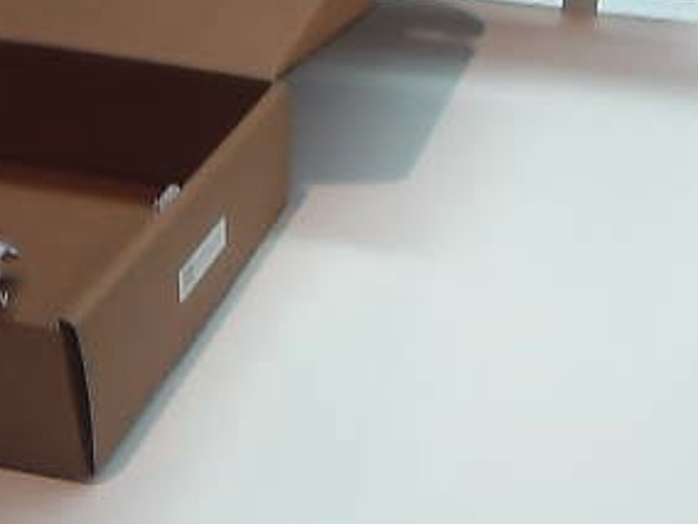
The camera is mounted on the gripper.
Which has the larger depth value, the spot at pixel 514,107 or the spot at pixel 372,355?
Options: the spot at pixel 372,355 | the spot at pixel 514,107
the spot at pixel 514,107
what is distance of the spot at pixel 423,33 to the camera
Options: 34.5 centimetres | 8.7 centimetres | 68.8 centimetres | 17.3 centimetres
68.8 centimetres
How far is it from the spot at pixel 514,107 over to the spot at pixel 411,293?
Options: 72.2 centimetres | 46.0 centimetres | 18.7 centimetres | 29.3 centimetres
18.7 centimetres
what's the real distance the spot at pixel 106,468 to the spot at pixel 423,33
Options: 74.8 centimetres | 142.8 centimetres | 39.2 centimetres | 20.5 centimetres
39.2 centimetres
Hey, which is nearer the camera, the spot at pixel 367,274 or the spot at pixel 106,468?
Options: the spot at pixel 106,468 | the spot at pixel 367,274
the spot at pixel 106,468
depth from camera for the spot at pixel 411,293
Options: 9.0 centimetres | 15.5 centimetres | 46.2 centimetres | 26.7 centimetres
46.2 centimetres
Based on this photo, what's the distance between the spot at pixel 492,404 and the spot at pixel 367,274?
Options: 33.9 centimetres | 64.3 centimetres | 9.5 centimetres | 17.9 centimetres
9.5 centimetres
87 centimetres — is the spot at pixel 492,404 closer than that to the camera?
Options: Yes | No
Yes
